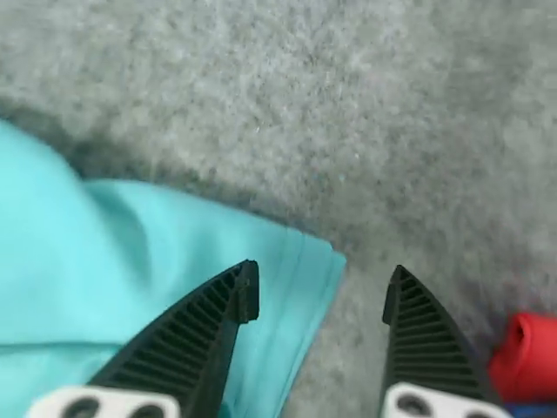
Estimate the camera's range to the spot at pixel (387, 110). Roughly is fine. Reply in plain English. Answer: 155 mm or so.
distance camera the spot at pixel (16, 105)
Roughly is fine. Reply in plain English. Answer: The camera is 142 mm from the spot at pixel (16, 105).
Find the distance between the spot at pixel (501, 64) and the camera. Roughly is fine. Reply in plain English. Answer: Roughly 156 mm from the viewpoint.
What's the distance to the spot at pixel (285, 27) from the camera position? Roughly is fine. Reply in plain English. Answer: Close to 147 mm.
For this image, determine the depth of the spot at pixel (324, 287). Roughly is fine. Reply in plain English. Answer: Looks like 159 mm.
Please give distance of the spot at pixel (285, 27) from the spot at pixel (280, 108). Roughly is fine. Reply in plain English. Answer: Close to 29 mm.
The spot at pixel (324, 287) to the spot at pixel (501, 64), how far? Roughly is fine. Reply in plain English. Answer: I get 113 mm.
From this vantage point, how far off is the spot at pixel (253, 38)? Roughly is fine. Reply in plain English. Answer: Close to 147 mm.
